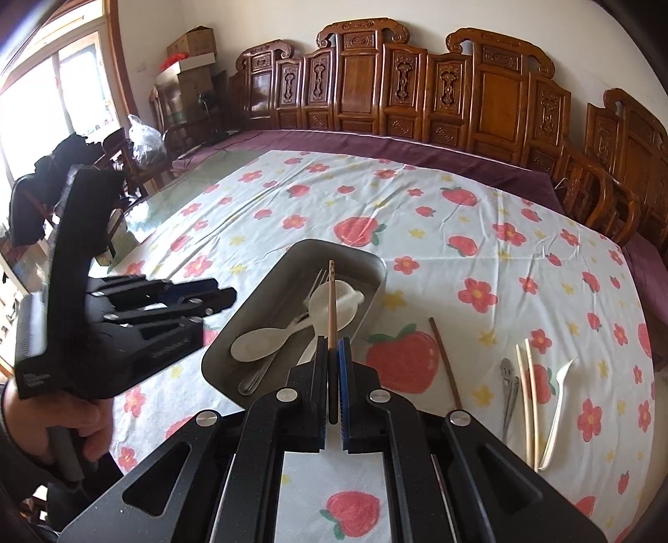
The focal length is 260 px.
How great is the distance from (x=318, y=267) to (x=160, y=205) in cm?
59.0

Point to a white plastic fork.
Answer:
(560, 401)

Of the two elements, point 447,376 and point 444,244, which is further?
point 444,244

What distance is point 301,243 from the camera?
0.31 metres

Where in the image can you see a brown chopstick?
(332, 309)

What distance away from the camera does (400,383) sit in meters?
0.24

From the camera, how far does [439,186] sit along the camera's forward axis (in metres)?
0.50

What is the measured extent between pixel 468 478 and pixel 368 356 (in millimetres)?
223

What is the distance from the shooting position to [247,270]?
0.37 metres

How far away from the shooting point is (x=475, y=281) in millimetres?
315

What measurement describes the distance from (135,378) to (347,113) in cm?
141.8

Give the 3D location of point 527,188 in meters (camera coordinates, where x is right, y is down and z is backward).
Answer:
(0.716, -0.343, -0.700)

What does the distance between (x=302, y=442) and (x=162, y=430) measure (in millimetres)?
264

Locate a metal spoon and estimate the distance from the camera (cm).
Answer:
(508, 389), 21.1 cm

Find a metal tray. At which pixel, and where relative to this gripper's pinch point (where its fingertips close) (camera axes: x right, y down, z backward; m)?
[267, 293], offset (-0.075, -0.024, -0.159)

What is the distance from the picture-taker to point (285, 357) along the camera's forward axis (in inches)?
10.61

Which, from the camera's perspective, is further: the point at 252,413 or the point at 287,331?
the point at 287,331

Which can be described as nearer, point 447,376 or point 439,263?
point 447,376

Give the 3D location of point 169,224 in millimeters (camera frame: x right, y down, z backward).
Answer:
(-382, -133, -506)

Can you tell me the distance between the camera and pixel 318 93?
1.15m

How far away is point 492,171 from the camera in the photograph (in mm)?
785
